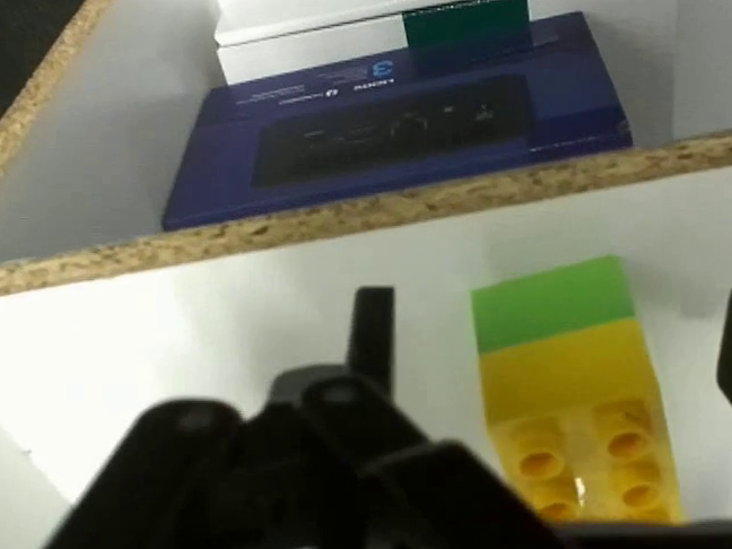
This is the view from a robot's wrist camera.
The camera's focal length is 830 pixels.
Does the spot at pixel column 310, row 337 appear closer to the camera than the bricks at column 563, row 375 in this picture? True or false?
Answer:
false
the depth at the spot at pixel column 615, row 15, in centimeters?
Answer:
35.9 cm
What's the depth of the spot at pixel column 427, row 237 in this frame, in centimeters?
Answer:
16.1 cm
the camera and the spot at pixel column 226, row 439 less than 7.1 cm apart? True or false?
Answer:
false
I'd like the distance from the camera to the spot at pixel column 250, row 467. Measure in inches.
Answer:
4.4 in
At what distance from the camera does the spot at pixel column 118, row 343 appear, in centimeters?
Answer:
17.9 cm
